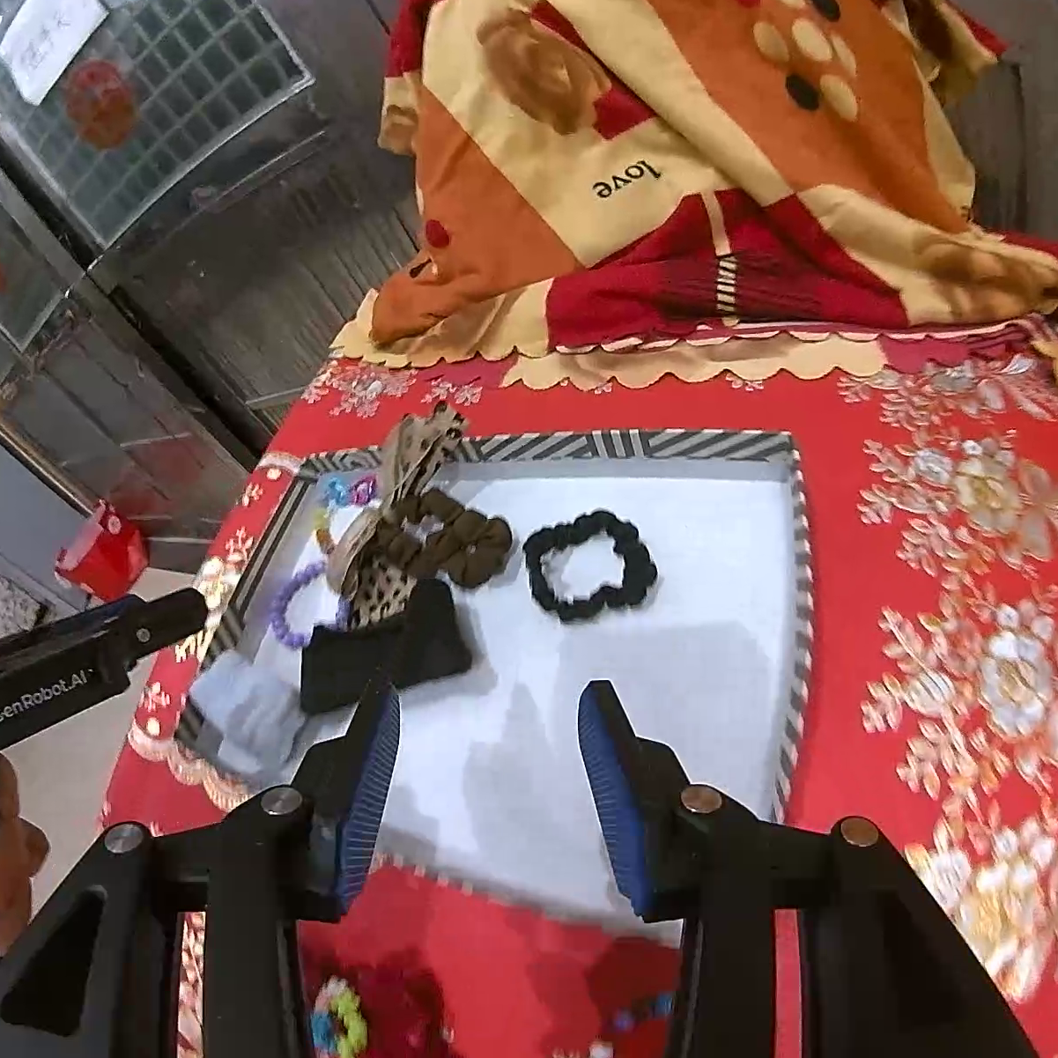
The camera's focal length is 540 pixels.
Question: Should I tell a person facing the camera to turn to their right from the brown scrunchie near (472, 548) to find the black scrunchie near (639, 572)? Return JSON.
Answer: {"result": "no"}

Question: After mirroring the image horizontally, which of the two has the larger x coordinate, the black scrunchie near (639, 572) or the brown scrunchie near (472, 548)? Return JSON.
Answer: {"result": "the brown scrunchie"}

